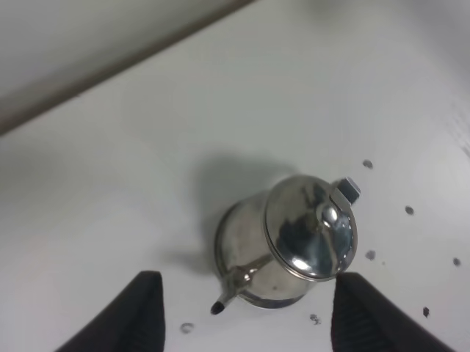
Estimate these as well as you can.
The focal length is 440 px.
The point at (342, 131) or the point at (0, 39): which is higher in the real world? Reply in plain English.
The point at (0, 39) is higher.
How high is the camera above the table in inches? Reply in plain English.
The camera is at 13.7 in.
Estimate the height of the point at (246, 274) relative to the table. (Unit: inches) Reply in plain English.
It's 2.0 in up.
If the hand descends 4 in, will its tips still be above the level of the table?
Yes.
